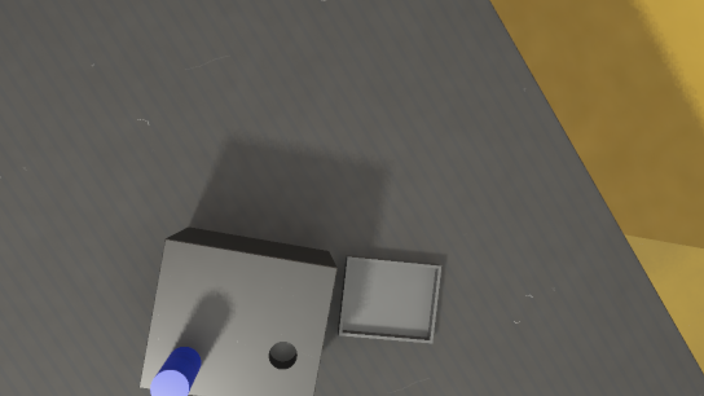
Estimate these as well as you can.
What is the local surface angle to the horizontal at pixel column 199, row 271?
0 degrees
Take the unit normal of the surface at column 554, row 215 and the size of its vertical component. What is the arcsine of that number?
90 degrees
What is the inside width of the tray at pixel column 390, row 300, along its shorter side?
2.1 inches
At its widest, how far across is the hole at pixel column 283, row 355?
0.7 inches
